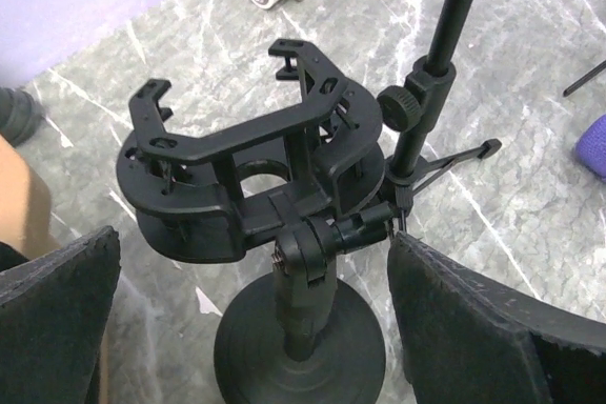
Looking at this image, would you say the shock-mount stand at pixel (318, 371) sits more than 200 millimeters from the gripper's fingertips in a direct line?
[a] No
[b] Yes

[a]

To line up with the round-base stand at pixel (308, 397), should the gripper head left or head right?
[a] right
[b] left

[a]

